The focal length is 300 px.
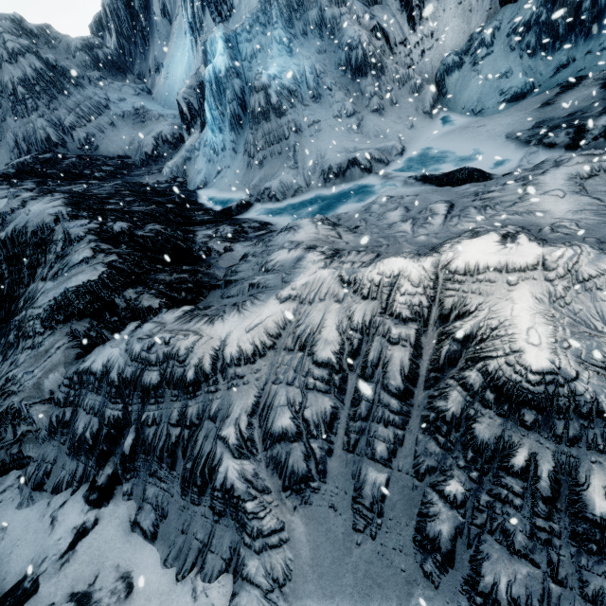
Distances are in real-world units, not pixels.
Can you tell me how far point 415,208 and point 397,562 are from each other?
19.3ft

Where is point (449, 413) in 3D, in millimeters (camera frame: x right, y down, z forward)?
(1304, 983, 2701)

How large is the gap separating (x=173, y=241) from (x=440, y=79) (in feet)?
35.2

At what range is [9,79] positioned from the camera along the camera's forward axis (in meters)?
16.9

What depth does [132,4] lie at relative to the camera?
24797mm

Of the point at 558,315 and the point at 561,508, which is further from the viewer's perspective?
the point at 558,315

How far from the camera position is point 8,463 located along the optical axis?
497cm

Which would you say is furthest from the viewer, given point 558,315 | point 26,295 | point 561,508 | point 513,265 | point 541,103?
point 541,103

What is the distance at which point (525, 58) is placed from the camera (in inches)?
365

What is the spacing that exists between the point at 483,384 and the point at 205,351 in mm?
3154

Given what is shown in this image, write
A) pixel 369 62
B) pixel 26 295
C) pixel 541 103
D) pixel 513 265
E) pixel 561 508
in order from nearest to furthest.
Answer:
pixel 561 508 < pixel 513 265 < pixel 26 295 < pixel 541 103 < pixel 369 62

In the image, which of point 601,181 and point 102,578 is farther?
point 601,181

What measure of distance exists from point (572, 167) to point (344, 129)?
22.1ft

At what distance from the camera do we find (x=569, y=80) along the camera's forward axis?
8.53 metres

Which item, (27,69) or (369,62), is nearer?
(369,62)

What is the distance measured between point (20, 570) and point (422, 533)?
4808 mm

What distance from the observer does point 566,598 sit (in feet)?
6.64

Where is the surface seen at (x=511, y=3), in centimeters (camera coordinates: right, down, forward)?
(665, -954, 965)

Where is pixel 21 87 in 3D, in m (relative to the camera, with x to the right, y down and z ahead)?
(-15.66, -11.97, 16.84)

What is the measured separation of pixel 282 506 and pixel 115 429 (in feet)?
8.69

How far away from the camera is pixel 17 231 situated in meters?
6.76

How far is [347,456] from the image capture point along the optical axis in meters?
3.11

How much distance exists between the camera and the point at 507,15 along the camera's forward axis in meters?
9.70
